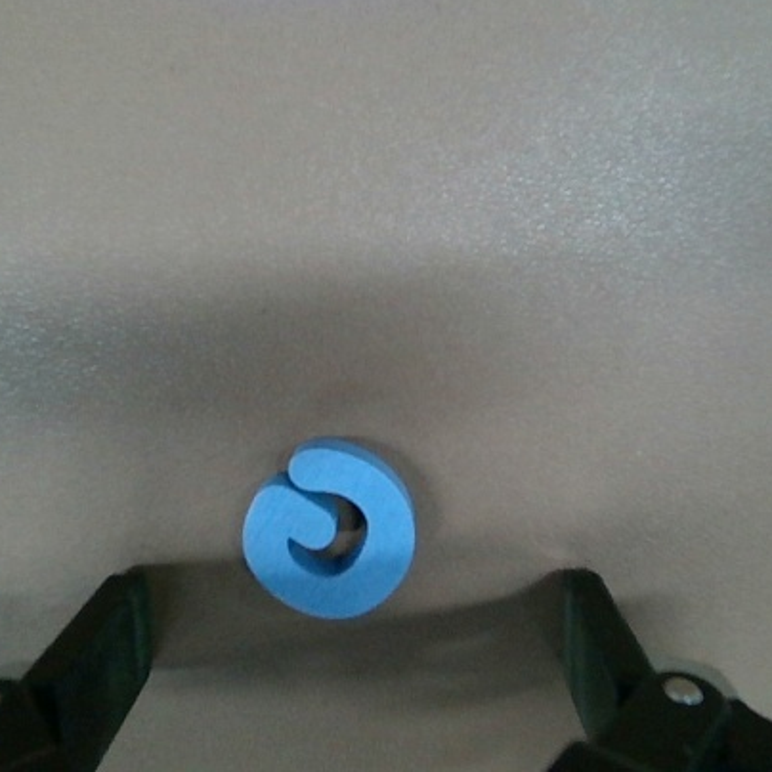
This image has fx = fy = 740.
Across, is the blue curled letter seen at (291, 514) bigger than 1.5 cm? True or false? true
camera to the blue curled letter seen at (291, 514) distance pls 13.8 cm
